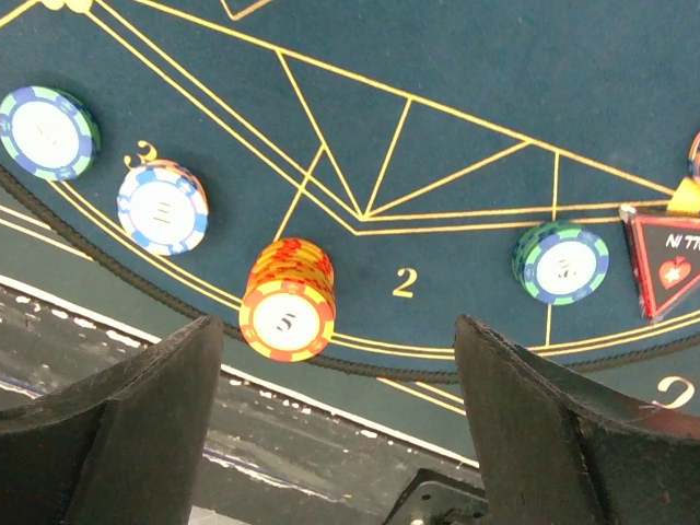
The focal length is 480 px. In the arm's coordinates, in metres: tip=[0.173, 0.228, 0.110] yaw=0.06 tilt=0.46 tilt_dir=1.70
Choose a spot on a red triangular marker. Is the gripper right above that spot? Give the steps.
Red triangular marker: at (681, 245)
Spot straight below the gripper: (343, 253)
Offset right in the image ≈ 0.164 m
Offset up in the image ≈ 0.008 m
Image right, in the arm's axes = (cos(yaw), sin(yaw)) = (cos(0.06), sin(0.06)) = (0.998, 0.060)
Image up, in the arm's axes = (-sin(yaw), cos(yaw)) = (-0.060, 0.998)
Move = offset right × image right + offset up × image up = 0.164 × (0.998, 0.060) + 0.008 × (-0.060, 0.998) = (0.163, 0.018) m
Target = tip + move = (0.173, 0.228) + (0.163, 0.018) = (0.336, 0.246) m
Distance to move = √(0.163² + 0.018²) = 0.164 m
Lined up (within 0.02 m)? 0.164 ≥ 0.02, so no
